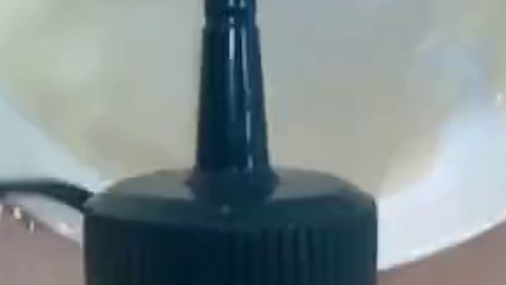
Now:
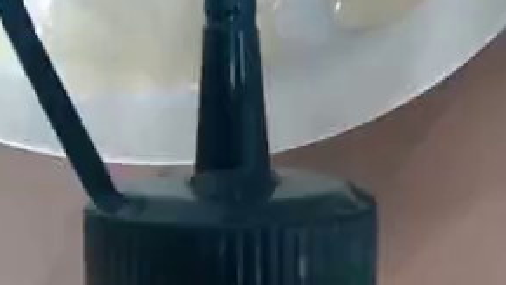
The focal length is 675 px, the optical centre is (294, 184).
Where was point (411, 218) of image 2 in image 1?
out of view
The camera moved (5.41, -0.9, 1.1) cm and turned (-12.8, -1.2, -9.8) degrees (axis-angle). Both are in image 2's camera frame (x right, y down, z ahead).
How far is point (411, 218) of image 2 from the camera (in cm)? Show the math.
In image 1: out of view, so can't triangulate
Depth ≈ 24.8 cm
